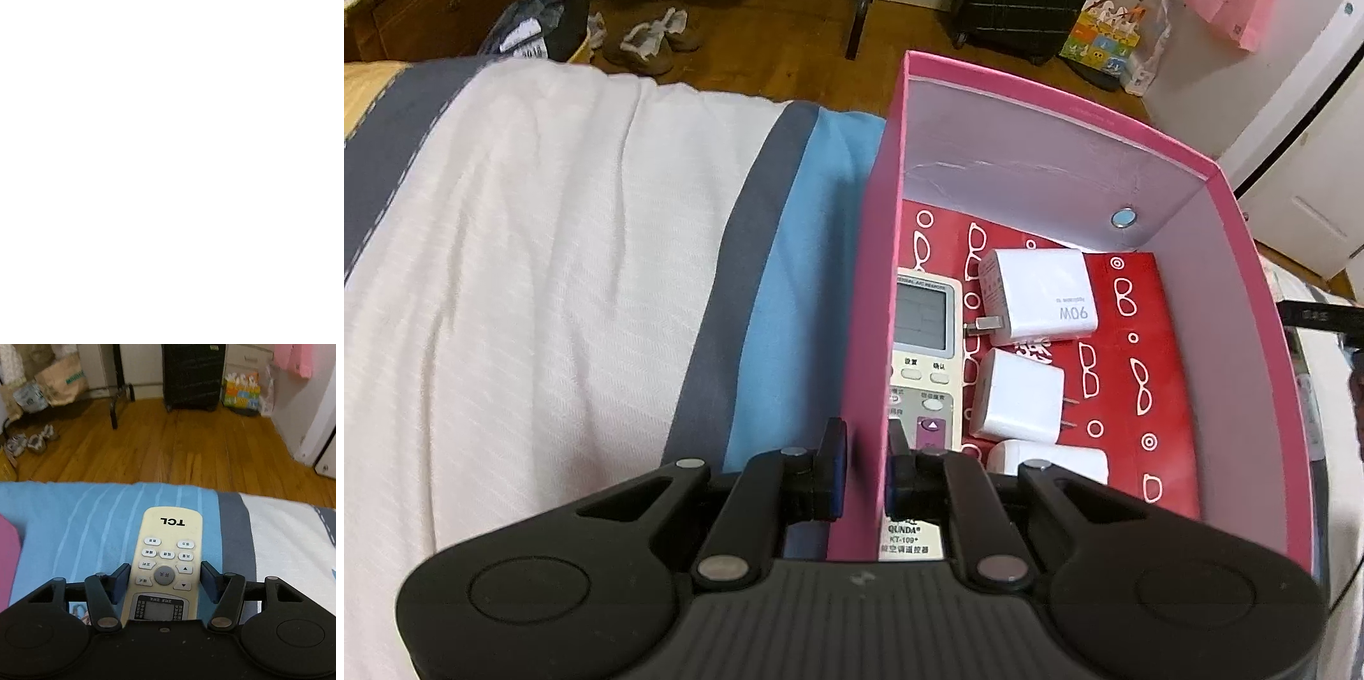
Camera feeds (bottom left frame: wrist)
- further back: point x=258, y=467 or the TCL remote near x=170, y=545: point x=258, y=467
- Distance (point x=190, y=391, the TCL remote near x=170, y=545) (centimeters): 118.5
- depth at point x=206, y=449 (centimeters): 92.0
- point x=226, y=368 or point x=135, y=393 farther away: point x=135, y=393
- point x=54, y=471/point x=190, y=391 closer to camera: point x=54, y=471
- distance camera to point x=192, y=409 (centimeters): 115.9
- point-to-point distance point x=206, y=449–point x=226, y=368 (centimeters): 72.3
